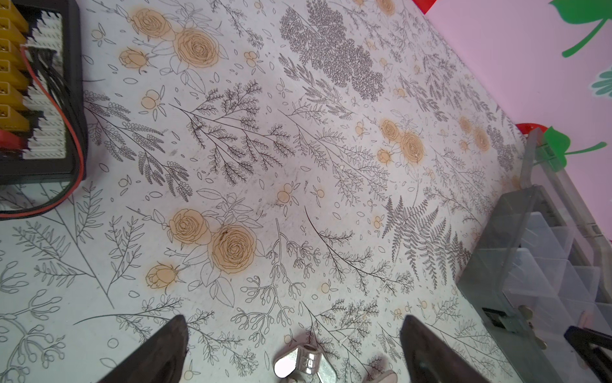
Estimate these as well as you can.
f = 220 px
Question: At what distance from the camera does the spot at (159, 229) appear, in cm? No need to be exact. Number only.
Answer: 17

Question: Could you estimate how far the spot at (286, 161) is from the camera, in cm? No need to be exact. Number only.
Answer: 23

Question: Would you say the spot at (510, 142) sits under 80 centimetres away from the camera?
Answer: Yes

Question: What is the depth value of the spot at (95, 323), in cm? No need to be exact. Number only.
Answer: 14

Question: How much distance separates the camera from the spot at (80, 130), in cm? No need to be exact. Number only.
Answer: 14

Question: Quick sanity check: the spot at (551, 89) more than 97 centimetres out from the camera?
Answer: No

